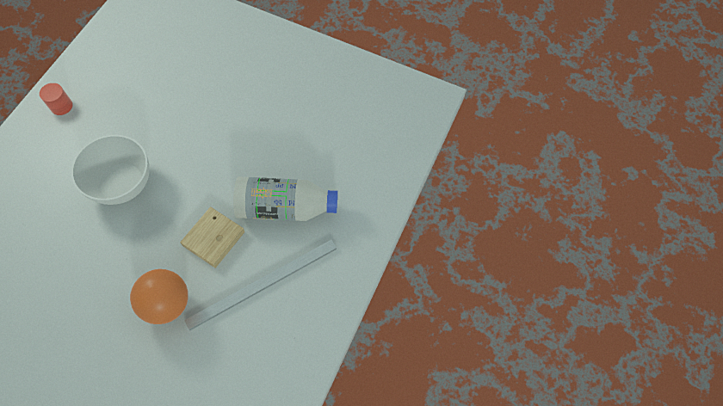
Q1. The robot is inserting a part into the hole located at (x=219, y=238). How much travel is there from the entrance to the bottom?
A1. 0.3 cm

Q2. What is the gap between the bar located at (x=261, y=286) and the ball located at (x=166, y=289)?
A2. 1.1 cm

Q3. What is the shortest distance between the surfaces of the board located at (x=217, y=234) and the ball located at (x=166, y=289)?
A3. 4.0 cm

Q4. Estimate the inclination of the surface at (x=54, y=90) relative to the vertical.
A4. 90 deg

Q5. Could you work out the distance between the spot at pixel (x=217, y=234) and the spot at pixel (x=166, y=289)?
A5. 10.9 cm

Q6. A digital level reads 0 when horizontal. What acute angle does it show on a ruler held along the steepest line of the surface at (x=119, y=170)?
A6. 0 deg

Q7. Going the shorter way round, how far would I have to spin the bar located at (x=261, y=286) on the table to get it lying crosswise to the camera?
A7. 31 deg

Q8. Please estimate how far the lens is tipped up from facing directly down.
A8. 25 deg

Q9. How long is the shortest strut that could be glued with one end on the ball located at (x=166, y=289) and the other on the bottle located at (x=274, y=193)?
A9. 10.3 cm

